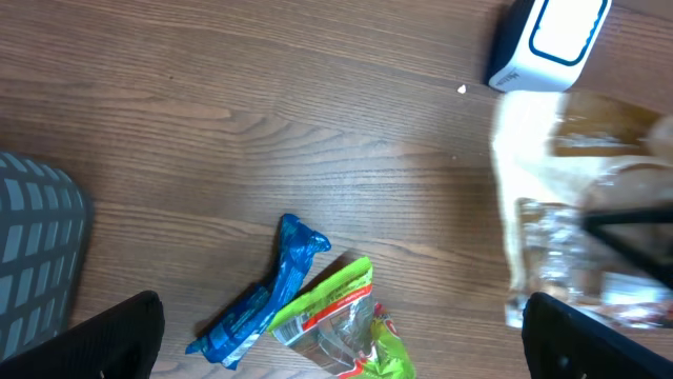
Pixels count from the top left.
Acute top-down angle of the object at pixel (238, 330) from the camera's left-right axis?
Around 54 deg
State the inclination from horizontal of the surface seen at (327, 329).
Around 26 deg
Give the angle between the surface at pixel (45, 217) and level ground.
Around 82 deg
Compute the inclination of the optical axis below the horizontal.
Around 80 deg
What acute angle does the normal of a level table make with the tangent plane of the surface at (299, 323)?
Around 44 deg
